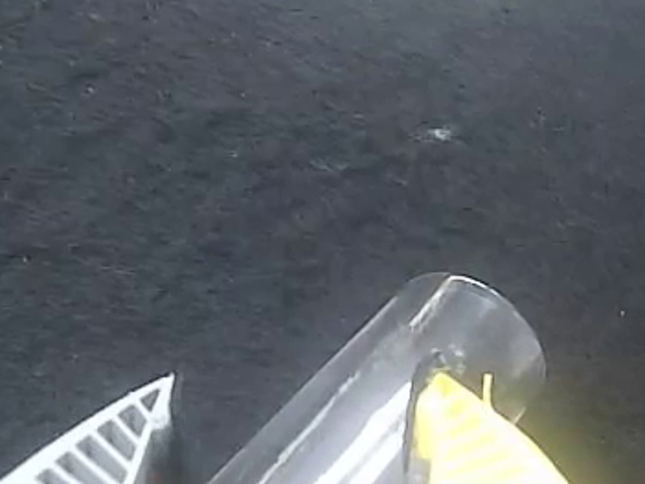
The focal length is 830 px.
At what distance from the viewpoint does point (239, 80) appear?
0.833ft

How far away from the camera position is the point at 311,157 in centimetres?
24.7

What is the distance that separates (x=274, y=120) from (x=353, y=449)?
11.4 centimetres

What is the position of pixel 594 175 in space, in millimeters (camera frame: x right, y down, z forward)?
(90, -22, 284)

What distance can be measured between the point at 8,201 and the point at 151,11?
8.3cm

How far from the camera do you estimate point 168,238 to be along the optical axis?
8.51 inches

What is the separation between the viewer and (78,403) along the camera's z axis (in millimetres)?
186

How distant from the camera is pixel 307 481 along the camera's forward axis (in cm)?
16.5

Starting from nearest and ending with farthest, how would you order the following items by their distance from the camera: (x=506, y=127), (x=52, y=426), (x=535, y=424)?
(x=52, y=426) → (x=535, y=424) → (x=506, y=127)

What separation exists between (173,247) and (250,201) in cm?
2.8

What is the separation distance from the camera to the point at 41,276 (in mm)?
199

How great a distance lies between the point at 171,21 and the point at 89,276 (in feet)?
0.312

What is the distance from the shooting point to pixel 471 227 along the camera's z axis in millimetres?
254

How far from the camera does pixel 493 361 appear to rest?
18.7 centimetres

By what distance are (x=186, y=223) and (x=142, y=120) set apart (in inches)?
1.40

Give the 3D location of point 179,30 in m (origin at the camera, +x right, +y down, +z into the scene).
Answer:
(-0.044, -0.066, 0.257)

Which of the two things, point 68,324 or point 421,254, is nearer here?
point 68,324

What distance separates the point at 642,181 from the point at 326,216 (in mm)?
119

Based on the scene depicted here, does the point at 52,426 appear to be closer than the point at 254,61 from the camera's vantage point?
Yes

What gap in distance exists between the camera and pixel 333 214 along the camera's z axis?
239 millimetres

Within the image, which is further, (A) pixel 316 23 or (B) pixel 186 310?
(A) pixel 316 23

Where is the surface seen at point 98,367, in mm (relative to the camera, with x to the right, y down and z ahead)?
(-52, 29, 192)

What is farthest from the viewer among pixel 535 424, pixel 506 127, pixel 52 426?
pixel 506 127
